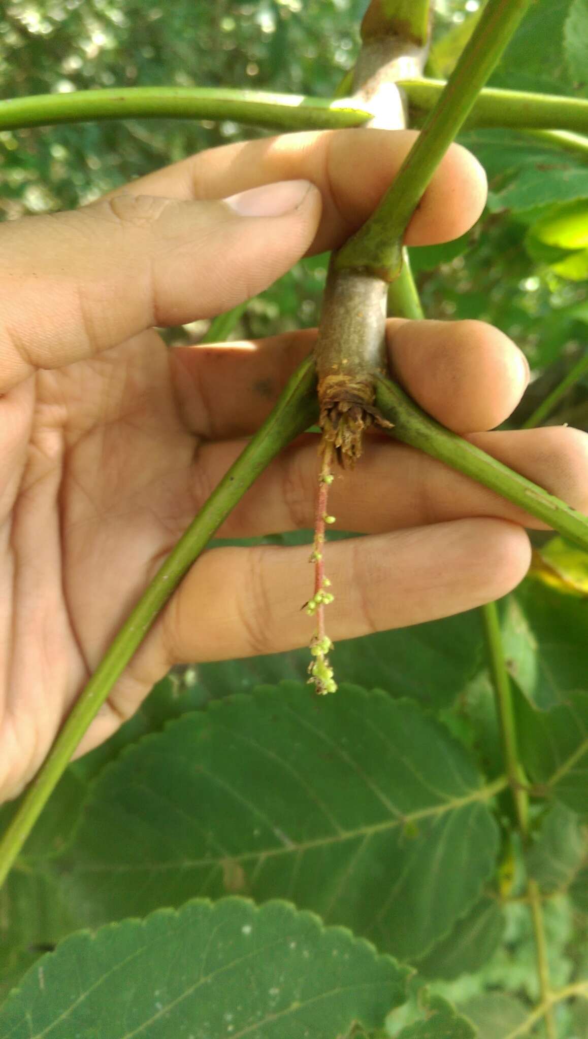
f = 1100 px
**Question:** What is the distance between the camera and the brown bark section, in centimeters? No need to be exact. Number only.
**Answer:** 21

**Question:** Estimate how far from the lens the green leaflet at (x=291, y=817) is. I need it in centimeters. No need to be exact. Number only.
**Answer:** 26

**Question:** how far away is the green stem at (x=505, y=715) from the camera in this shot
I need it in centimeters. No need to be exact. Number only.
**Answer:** 27

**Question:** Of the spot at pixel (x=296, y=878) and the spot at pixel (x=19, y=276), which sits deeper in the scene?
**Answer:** spot at pixel (x=296, y=878)

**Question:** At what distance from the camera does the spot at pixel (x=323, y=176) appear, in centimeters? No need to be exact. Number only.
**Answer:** 22

